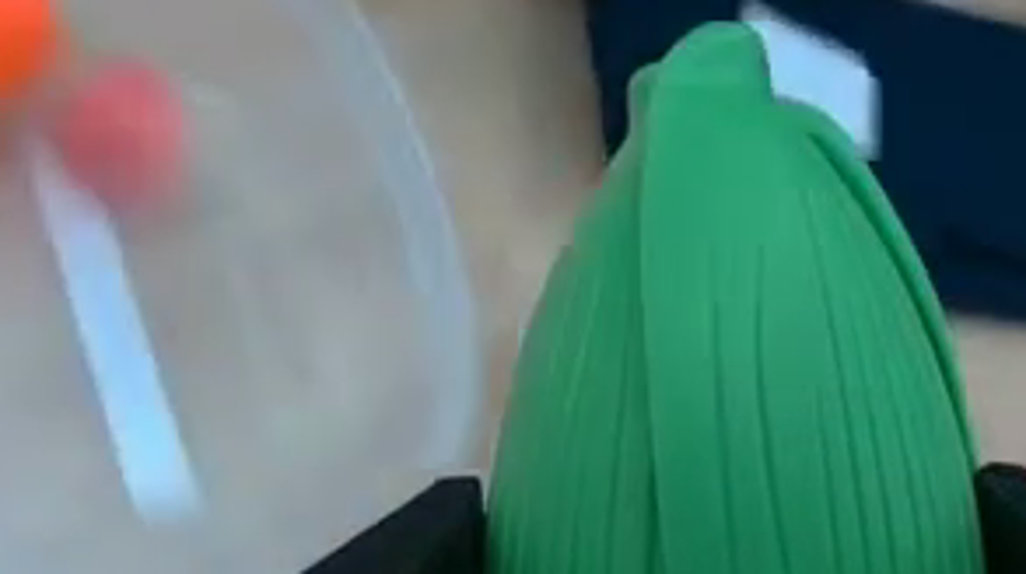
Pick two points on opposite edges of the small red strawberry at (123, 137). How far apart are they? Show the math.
Actual span ≈ 2.8 cm
Endpoints: (67, 171), (181, 103)
Apparent span = √((181 - 67)² + (171 - 103)²) = 133 px
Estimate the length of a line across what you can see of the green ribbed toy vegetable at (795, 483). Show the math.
Actual span ≈ 4.2 cm
Endpoints: (488, 483), (971, 483)
Apparent span = 971 - 488 = 483 px
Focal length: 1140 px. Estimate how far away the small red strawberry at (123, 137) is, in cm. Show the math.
Depth = focal length · actual span / apparent span = 1140 · 2.8 / 133 = 24.0 cm
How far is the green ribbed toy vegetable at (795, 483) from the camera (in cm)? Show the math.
Depth = focal length · actual span / apparent span = 1140 · 4.2 / 483 = 9.9 cm
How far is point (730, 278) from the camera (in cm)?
9.5
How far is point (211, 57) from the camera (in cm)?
28.3
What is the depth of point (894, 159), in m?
0.366
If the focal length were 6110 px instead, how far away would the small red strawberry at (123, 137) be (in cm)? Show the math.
Depth = focal length · actual span / apparent span = 6110 · 2.8 / 133 = 128.6 cm
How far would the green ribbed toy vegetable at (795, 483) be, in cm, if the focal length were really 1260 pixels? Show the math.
Depth = focal length · actual span / apparent span = 1260 · 4.2 / 483 = 11.0 cm
